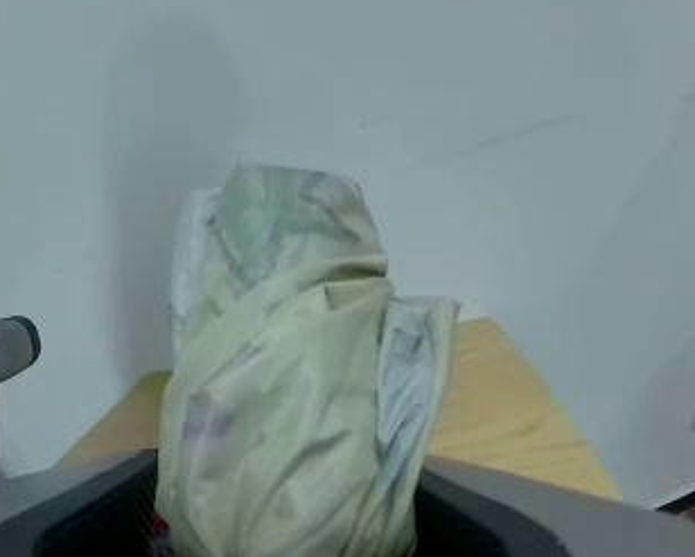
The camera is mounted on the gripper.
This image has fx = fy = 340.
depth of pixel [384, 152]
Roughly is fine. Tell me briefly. Pixel [384, 152] sits about 449 mm away.
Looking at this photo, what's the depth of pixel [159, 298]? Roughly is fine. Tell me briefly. 520 mm from the camera.
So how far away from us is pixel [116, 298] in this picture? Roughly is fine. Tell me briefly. Looks like 523 mm.
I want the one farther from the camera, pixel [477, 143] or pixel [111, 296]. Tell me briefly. Farther: pixel [111, 296]
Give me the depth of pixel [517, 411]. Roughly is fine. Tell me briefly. Looks like 319 mm.
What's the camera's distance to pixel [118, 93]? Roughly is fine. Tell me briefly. The depth is 419 mm.
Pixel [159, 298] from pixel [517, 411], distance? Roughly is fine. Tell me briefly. Around 538 mm, point to point.
